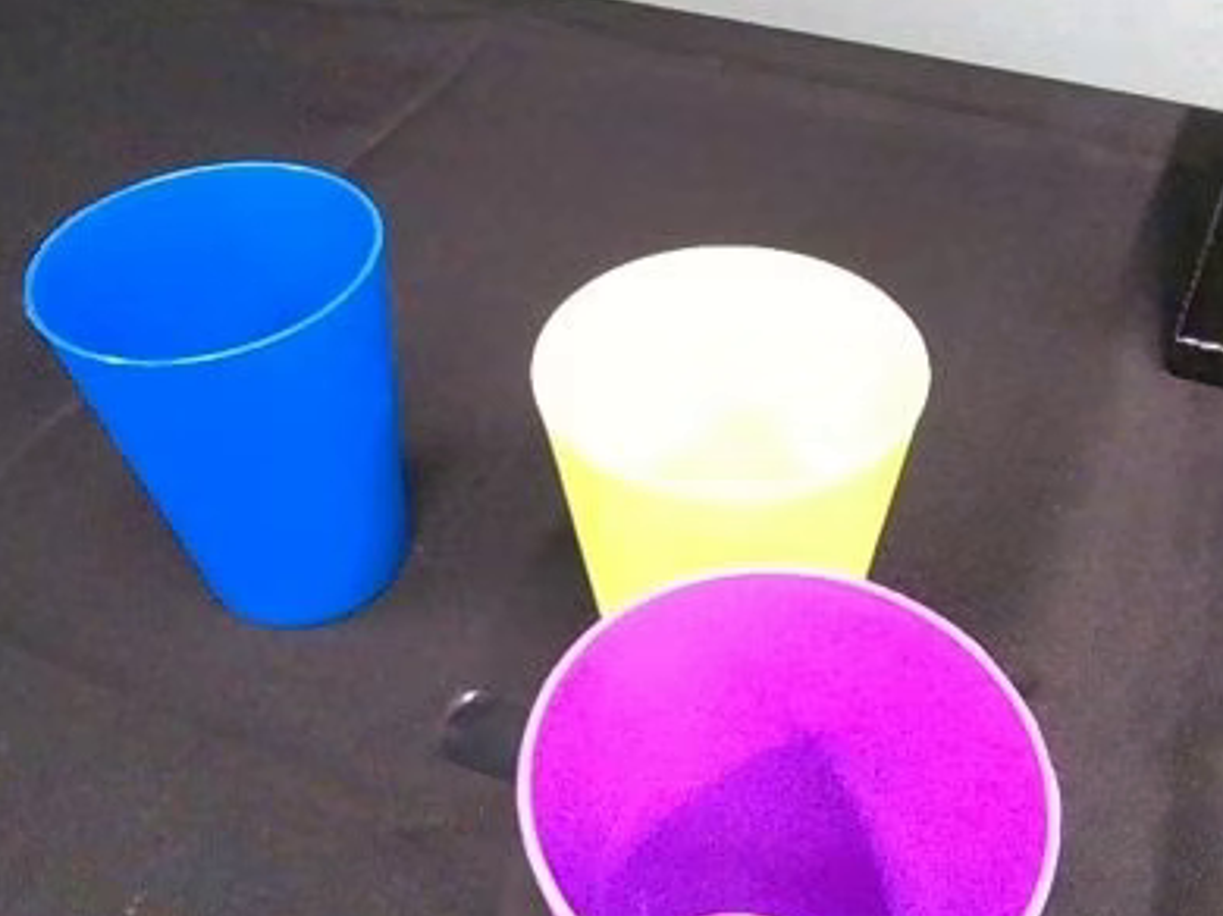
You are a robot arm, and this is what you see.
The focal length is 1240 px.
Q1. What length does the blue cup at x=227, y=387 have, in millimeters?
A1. 92 mm or so.

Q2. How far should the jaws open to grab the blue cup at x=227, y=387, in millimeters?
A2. Probably around 54 mm.

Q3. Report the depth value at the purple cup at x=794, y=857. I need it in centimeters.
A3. Roughly 19.0 cm.

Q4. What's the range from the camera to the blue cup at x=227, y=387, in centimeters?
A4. Approximately 21.1 cm.

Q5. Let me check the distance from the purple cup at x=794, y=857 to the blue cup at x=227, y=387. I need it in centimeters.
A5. approx 12.3 cm

